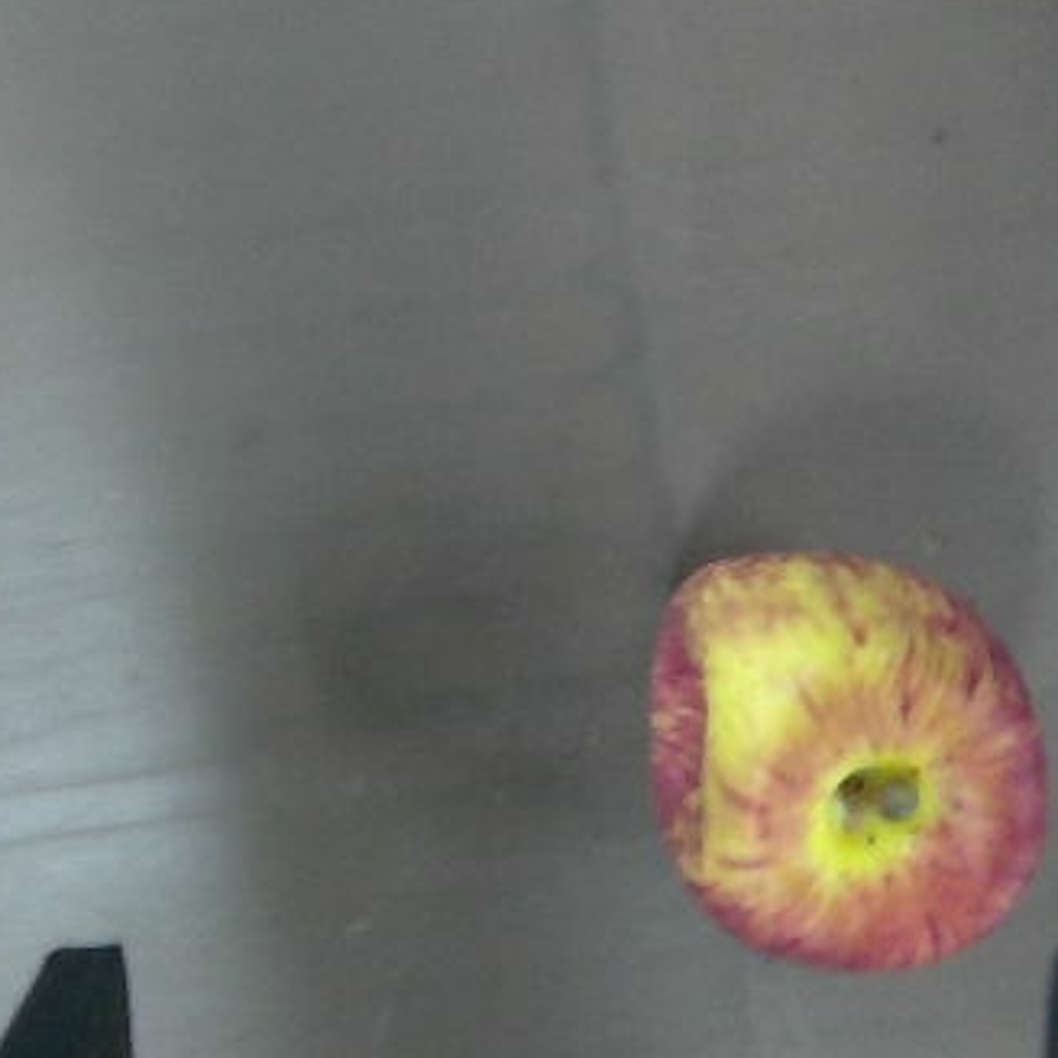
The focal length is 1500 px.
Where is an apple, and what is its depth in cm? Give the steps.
Position in the image: (852, 774)
Edge pixels: (849, 558), (849, 969)
Size in the image = 969 - 558 = 411 px
True size ≈ 6.8 cm
Distance from the camera = focal length · true size / size in the image = 1500 · 6.8 / 411 = 24.8 cm
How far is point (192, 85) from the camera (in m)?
0.294
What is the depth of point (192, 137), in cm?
29.5
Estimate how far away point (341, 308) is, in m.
0.299
